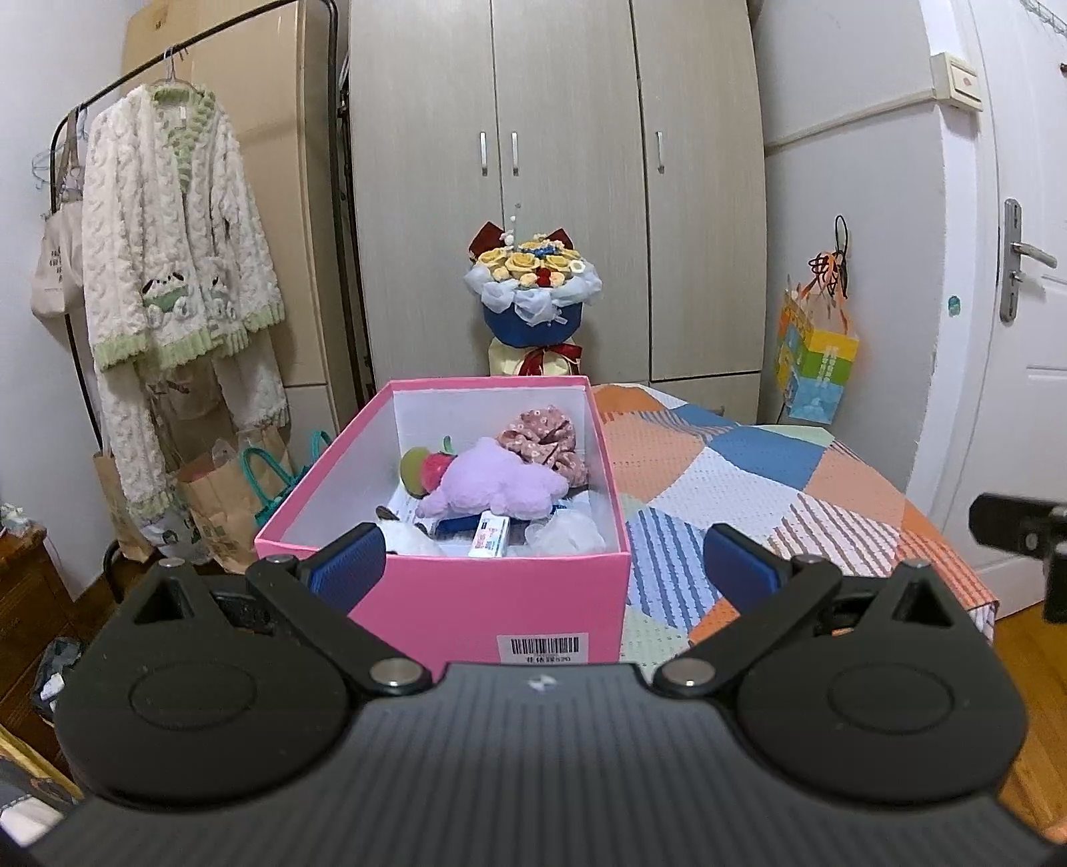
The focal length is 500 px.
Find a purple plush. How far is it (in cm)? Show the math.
Position in the image: (497, 484)
Endpoints: (442, 478), (566, 479)
Size in the image = sqrt((566 - 442)**2 + (479 - 478)**2) = 124 px
Real size ~ 10.3 cm
Distance from the camera = focal length * real size / size in the image = 500 * 10.3 / 124 = 41.5 cm
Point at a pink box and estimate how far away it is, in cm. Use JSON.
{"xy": [467, 601], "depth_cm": 24.1}
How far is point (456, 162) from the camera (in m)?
1.055
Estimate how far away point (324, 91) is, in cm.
114.3
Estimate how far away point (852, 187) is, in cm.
81.2
